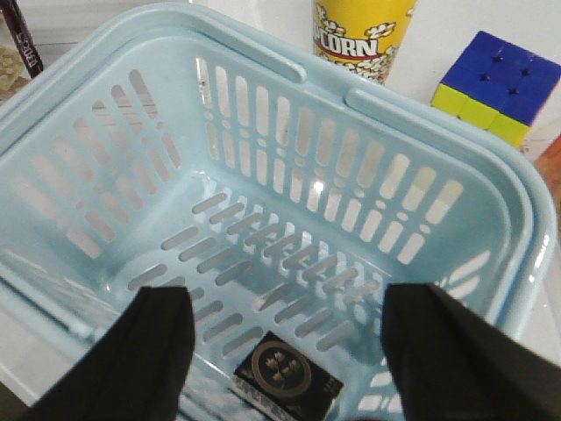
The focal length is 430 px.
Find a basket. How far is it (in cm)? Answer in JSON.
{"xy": [188, 151], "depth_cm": 42.5}
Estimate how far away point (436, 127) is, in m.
0.26
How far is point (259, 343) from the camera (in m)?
0.35
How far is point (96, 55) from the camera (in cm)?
29.5
